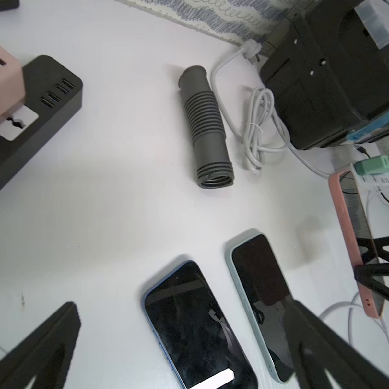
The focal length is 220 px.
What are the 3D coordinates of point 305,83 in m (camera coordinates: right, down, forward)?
(0.186, -0.175, 0.377)

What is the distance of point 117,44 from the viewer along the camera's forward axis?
0.976 ft

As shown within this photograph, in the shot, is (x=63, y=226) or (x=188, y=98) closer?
(x=63, y=226)

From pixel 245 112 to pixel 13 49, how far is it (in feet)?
1.08

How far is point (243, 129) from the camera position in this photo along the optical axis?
0.36 meters

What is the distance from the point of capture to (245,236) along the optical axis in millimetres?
292

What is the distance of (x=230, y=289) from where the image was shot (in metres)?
0.26

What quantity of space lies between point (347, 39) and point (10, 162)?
0.44m

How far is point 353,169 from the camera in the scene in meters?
0.45

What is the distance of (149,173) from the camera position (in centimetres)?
25.4

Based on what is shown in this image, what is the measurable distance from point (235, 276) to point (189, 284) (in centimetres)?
6.2

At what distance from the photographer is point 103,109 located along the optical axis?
0.25 metres

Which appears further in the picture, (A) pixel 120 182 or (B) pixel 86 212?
(A) pixel 120 182

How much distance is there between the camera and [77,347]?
17.1 centimetres

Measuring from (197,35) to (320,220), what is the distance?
37.8 centimetres

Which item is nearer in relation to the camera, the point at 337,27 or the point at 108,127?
the point at 108,127

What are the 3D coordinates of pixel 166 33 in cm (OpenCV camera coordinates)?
(-4.8, -25.0, 35.6)
